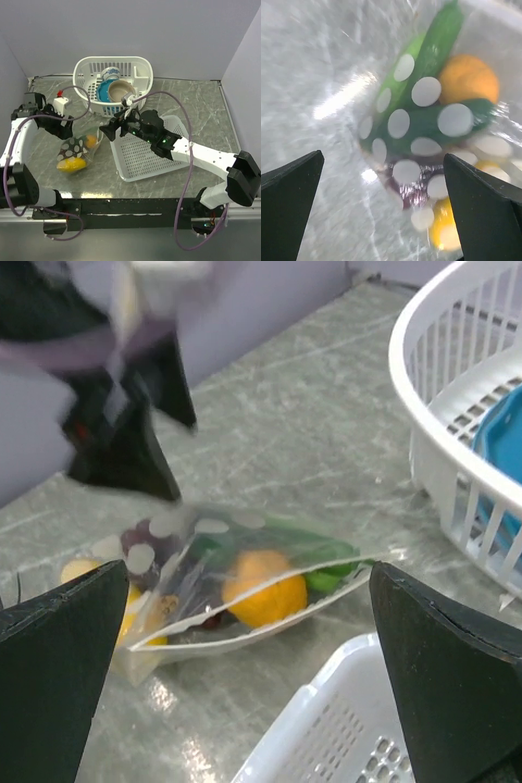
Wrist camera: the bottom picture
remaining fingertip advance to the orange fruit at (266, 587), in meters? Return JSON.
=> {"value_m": 0.097}
